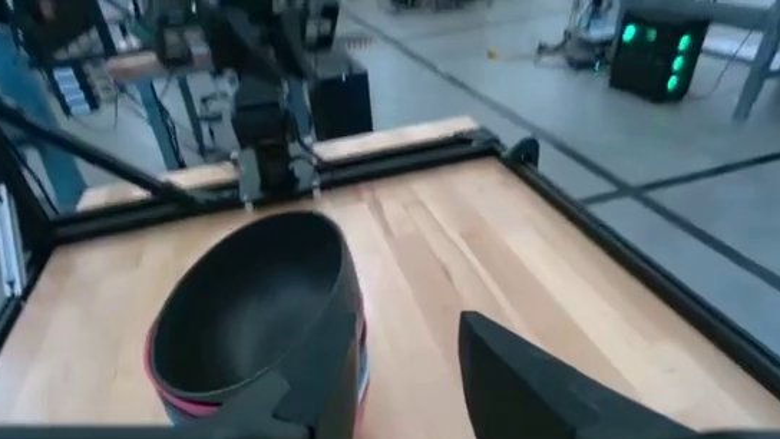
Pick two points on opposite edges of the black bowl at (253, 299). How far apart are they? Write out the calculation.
Actual size ≈ 14.7 cm
Edges: (148, 369), (344, 242)
Apparent size = sqrt((344 - 148)^2 + (369 - 242)^2) = 234 px
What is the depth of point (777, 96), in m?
3.048
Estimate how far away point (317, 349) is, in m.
0.082
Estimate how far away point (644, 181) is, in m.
2.397
